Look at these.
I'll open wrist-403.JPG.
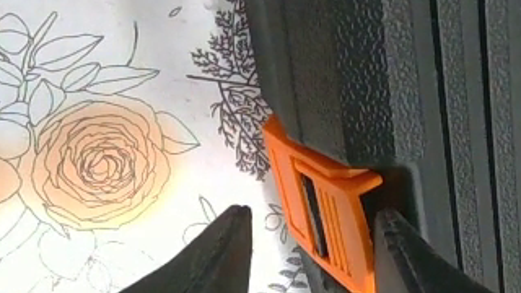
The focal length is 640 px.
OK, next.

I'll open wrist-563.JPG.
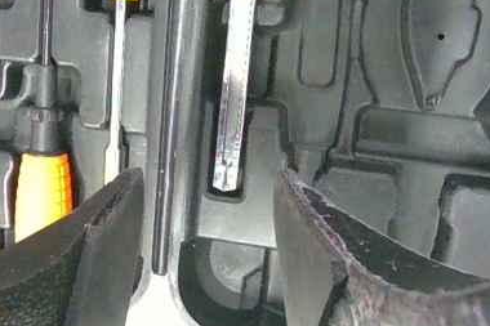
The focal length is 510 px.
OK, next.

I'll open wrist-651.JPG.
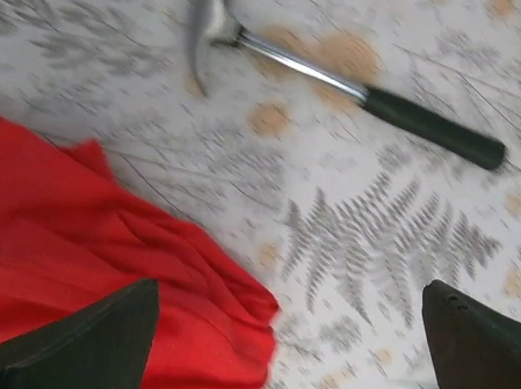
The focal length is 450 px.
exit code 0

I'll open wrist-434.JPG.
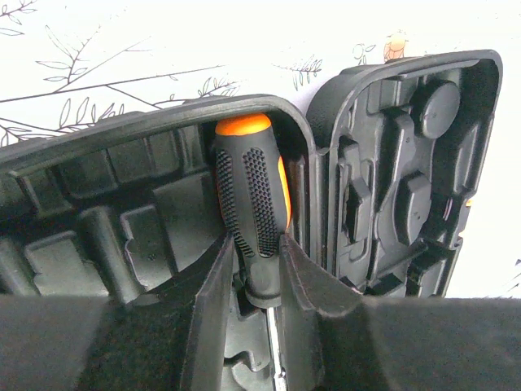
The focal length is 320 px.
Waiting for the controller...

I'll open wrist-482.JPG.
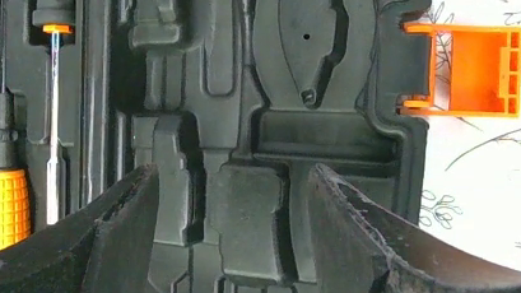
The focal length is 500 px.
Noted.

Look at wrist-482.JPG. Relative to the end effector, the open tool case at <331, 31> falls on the right.
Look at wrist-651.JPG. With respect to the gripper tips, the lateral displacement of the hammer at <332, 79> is 2.3 cm to the right.
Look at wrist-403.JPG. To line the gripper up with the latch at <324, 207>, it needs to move 0.4 cm to the right.
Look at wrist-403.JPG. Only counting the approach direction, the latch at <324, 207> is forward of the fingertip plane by 0.6 cm.
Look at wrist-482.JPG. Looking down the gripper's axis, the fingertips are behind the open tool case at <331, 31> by 7.7 cm.
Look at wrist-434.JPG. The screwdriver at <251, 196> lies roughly 2.7 cm from the fingertips.
